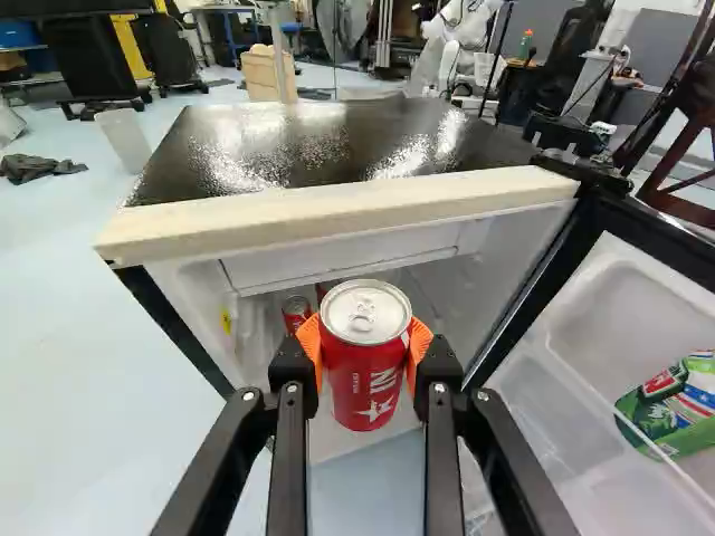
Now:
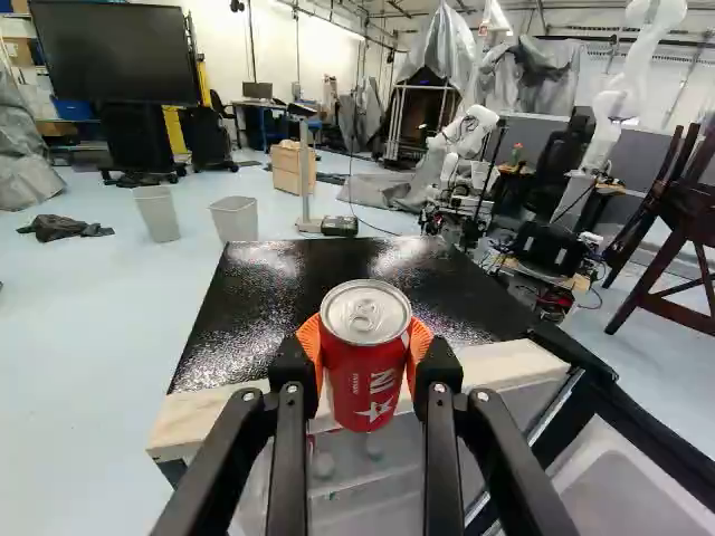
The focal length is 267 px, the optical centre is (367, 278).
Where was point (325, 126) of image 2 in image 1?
[303, 31]
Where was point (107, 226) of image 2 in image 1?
[79, 162]
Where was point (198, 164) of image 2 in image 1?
[163, 87]
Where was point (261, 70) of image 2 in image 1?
out of view
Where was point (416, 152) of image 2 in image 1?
[411, 55]
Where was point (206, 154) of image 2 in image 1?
[169, 73]
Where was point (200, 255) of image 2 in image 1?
hidden
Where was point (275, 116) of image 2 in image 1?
[242, 21]
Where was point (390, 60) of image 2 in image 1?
out of view
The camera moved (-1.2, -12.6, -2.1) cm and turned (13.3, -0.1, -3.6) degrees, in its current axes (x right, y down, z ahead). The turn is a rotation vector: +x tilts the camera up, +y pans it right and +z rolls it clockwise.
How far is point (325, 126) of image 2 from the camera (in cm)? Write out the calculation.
Match in image 1: (303, 31)
Lens distortion: small
With the camera's turn undone = (303, 31) rotated by (-13.3, 0.1, 3.6) degrees = (325, 124)
Parallax in y = 124 - 126 = -2 px, too small to triangulate
Depth by eye ≈ 744.1 cm
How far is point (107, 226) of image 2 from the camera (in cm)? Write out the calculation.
Match in image 1: (79, 162)
Lens distortion: too large to triangulate
Depth by eye ≈ 234.3 cm
